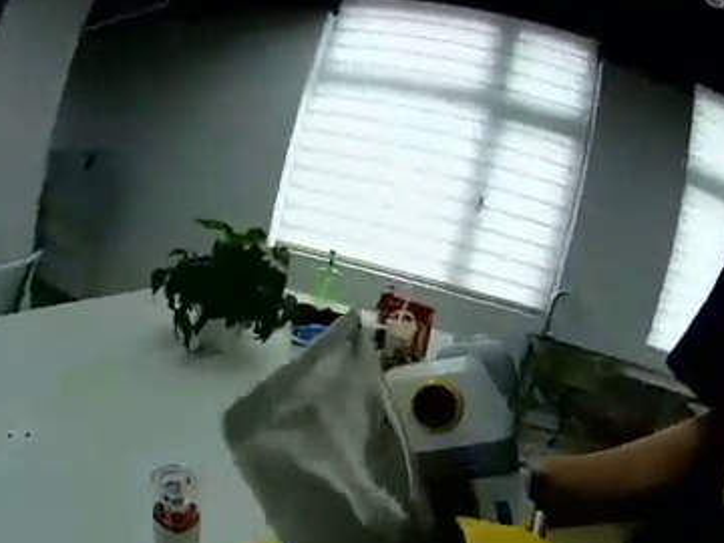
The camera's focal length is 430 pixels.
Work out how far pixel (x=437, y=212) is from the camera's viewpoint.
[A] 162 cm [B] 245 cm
B
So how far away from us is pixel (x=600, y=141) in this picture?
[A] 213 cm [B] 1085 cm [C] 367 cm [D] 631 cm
A
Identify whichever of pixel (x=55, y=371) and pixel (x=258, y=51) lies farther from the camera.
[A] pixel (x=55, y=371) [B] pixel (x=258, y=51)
B
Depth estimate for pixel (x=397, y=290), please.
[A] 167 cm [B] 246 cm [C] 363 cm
B
